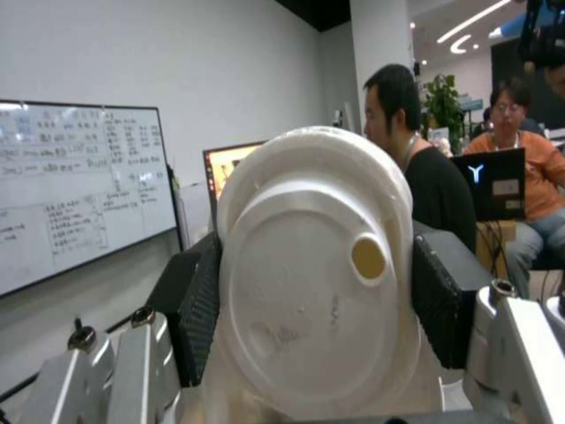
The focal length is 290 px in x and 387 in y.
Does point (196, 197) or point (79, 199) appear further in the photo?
point (196, 197)

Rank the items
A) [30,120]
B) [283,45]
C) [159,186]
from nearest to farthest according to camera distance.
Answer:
[30,120] → [159,186] → [283,45]

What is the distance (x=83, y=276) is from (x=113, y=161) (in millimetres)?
711

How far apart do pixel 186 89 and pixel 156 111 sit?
0.51 metres

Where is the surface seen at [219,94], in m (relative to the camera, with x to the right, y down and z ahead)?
(-0.774, -1.098, 3.444)

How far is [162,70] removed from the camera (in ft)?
9.12

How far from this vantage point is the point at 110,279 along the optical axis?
7.798 feet

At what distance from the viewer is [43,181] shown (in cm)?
184.4

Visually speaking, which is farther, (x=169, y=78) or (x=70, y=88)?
(x=169, y=78)

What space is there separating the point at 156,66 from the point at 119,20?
0.40 m

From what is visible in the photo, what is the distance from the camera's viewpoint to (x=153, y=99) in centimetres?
268.1

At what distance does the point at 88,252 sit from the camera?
206.3cm

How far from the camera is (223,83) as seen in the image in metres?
3.51

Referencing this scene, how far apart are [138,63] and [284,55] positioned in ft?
9.31

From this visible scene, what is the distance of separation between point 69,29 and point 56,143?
70.0 cm

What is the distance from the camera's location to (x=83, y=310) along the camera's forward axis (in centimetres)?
219.5

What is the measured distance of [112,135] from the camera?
2253 mm

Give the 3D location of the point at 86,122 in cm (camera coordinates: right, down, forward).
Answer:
(-145.8, -51.6, 209.1)

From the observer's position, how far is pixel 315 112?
580.9 cm

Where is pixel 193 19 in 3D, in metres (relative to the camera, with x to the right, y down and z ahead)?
(-0.993, -1.637, 3.145)

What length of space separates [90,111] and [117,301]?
3.868ft

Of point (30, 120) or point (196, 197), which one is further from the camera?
point (196, 197)

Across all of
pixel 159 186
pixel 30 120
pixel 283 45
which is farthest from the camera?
pixel 283 45
